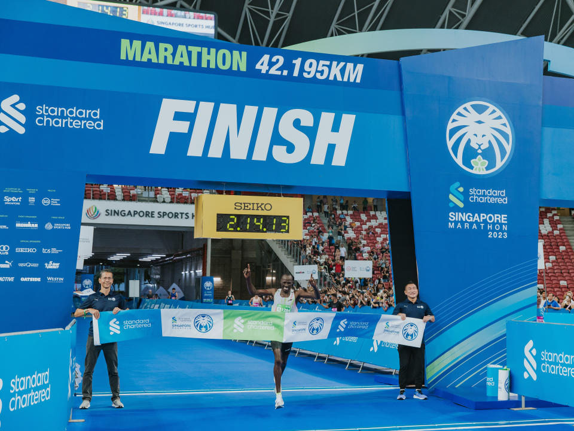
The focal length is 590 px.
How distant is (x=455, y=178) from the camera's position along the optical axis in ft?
33.4

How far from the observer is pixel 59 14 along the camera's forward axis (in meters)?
8.76

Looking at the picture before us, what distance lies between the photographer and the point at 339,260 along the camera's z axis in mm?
27547

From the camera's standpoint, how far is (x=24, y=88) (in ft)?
27.9

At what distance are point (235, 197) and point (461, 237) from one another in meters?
3.92

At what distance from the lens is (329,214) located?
33.4 m

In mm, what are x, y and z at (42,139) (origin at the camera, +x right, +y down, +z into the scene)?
(-3527, -1101, 8586)

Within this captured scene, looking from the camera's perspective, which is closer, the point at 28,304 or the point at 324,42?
the point at 28,304

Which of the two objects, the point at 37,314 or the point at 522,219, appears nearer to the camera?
the point at 37,314

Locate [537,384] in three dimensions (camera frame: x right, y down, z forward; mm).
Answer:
(3502, 2364, 8320)

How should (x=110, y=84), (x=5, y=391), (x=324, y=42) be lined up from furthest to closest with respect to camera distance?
(x=324, y=42) → (x=110, y=84) → (x=5, y=391)

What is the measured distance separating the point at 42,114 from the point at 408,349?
6632 millimetres

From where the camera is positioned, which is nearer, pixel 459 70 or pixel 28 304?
pixel 28 304

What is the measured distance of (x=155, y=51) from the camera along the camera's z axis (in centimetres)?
915

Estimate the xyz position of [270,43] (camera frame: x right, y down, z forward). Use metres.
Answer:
(-0.90, -9.46, 32.72)

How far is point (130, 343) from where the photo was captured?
1944 centimetres

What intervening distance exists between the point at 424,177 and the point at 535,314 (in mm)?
3016

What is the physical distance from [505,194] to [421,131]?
1.87 metres

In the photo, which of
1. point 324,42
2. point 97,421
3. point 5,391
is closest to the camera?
point 5,391

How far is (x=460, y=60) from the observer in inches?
407

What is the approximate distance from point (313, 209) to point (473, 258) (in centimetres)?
2422

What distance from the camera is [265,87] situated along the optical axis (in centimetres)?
959

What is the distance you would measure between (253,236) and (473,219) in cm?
385
